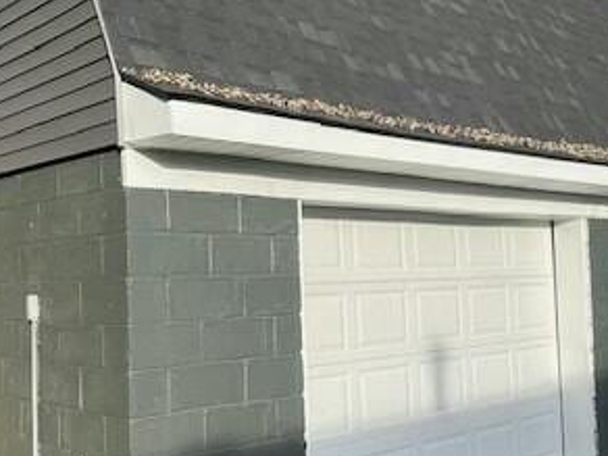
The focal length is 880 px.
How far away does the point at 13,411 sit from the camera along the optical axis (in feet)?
15.3

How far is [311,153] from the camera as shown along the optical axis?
4496 mm

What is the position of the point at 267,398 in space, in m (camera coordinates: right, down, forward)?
(-0.19, 0.88, 4.53)

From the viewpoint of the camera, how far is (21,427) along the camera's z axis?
4.57 m

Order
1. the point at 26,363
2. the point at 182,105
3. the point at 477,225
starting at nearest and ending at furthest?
1. the point at 182,105
2. the point at 26,363
3. the point at 477,225

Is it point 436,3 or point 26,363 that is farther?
point 436,3

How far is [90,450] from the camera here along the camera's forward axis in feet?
13.5

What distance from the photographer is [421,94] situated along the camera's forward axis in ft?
19.0

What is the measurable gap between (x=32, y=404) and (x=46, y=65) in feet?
5.81

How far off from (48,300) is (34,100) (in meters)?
1.07

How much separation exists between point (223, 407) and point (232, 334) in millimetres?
359

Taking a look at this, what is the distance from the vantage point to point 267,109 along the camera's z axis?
4233 millimetres

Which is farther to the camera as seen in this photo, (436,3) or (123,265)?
(436,3)

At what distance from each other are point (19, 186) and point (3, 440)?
140 centimetres

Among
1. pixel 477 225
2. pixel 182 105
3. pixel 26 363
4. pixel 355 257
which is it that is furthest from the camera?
pixel 477 225

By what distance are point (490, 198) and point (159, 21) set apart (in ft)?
9.81

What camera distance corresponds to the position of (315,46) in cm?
525

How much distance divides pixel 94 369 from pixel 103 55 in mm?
1488

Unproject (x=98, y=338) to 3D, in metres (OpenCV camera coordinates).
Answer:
(-0.97, 0.52, 4.09)

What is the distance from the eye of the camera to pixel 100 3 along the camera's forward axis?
4.11 m

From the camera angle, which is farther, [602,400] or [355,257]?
[602,400]

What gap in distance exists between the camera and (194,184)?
4293 mm

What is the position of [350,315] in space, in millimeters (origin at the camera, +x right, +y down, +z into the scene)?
(281, 541, 5513)
